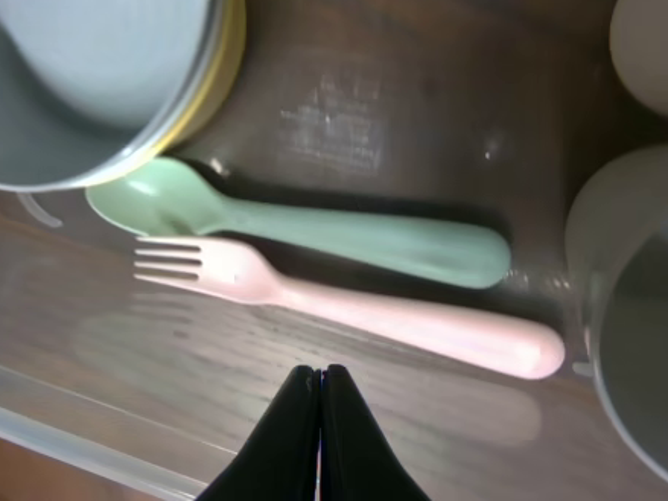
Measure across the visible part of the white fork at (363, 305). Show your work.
Physical size ≈ 16.7 cm
Endpoints: (144, 248), (563, 357)
Size in the image = √((563 - 144)² + (357 - 248)²) = 433 px
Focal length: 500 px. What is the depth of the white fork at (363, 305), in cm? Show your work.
Depth = focal length · physical size / size in the image = 500 · 16.7 / 433 = 19.3 cm
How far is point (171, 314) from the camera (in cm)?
21.2
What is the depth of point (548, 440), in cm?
18.5
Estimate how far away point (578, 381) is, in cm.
18.0
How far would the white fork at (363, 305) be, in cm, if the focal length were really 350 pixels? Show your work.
Depth = focal length · physical size / size in the image = 350 · 16.7 / 433 = 13.5 cm
